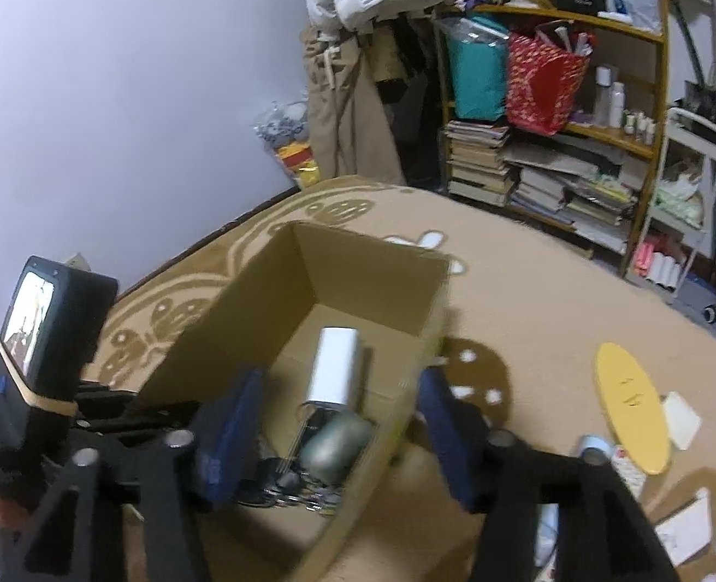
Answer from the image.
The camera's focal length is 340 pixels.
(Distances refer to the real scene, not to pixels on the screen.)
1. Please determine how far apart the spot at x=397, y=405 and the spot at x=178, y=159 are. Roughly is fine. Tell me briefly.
Best guess: 1.17 metres.
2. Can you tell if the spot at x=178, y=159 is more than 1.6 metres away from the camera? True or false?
false
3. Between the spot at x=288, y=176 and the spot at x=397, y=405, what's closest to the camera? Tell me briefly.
I'd say the spot at x=397, y=405.
